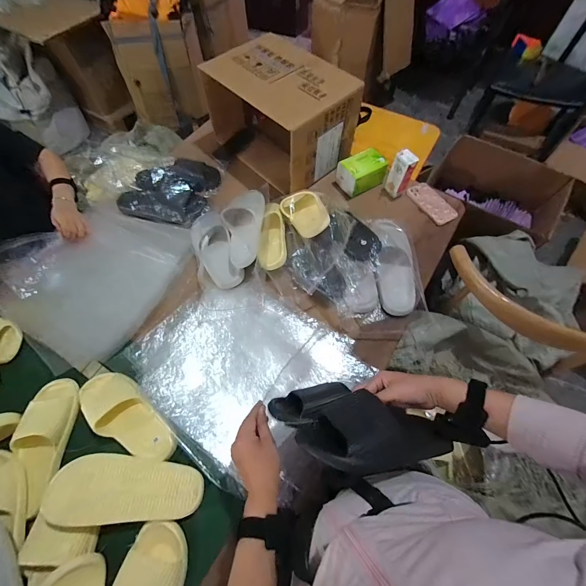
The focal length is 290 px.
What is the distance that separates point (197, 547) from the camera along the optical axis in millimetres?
536

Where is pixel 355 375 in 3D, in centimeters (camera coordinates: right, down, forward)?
(14.0, 18.5, 65.7)

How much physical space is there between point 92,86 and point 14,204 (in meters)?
1.265

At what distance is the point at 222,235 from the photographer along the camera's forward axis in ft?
2.583

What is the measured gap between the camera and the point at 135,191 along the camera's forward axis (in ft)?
2.747

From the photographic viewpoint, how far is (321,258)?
70.0cm

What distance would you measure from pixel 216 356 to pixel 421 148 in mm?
1018

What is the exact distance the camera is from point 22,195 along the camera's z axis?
2.982ft

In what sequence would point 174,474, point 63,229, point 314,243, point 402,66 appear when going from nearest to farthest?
point 174,474 < point 314,243 < point 63,229 < point 402,66

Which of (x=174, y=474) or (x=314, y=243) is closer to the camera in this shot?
(x=174, y=474)

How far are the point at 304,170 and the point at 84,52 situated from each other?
5.449 feet

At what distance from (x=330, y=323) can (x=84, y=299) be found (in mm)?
588

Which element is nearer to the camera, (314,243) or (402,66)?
(314,243)

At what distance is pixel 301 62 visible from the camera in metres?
0.811

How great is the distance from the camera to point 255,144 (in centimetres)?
97.5

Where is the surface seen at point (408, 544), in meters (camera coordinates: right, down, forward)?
(0.098, 0.212, 0.246)

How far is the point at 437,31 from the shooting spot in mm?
1606

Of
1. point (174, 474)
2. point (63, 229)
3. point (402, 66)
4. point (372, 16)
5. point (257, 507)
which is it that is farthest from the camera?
point (402, 66)

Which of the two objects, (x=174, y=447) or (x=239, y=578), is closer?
(x=239, y=578)

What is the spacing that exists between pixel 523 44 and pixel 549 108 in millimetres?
341

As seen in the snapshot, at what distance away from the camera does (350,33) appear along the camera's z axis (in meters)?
1.548

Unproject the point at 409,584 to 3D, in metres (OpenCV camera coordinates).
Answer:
(0.083, 0.208, 0.208)

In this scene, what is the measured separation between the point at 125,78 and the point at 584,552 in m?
2.050
